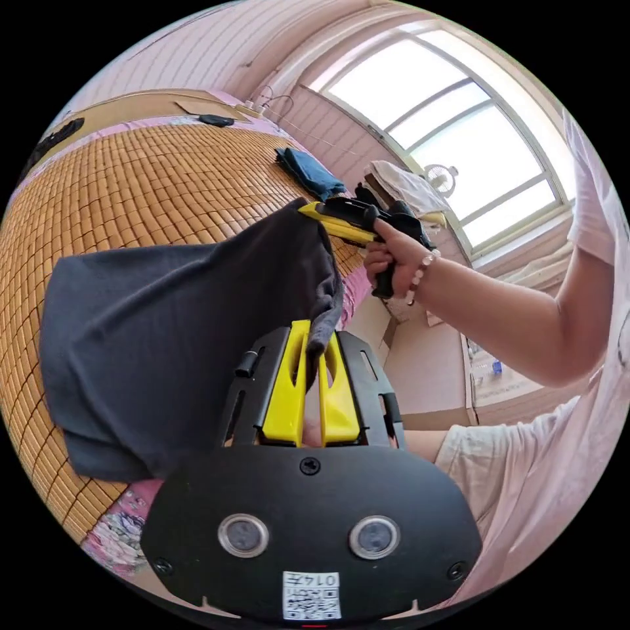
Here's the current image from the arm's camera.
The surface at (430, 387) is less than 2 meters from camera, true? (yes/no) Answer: Yes
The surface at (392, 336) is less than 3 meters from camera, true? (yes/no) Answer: Yes
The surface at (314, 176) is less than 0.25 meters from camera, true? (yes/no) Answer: No
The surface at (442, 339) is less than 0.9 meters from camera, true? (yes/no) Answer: No
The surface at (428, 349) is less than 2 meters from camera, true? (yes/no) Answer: Yes
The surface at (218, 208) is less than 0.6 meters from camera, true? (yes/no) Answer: Yes
